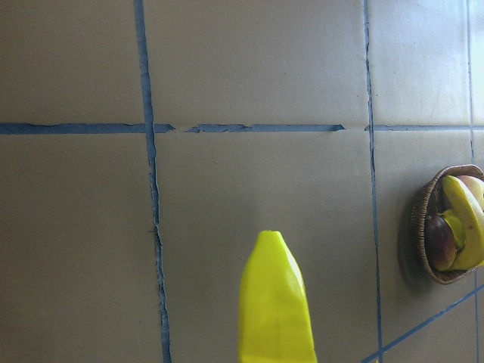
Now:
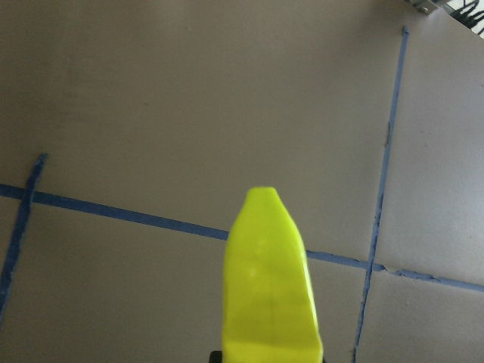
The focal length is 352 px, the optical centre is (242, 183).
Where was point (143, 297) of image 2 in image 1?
out of view
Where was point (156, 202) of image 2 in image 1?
out of view
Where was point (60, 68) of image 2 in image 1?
out of view
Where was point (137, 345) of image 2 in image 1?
out of view
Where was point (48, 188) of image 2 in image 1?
out of view
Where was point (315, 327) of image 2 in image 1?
moved
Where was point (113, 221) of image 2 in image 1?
out of view
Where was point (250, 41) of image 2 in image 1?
out of view
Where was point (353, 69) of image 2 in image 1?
out of view
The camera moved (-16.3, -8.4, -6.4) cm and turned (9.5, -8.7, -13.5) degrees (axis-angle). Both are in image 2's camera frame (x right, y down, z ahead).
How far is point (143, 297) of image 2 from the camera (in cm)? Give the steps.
In image 1: out of view, so can't triangulate
Depth ~ 34.1 cm
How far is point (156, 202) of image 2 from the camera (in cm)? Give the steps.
In image 1: out of view, so can't triangulate
Depth ~ 34.8 cm
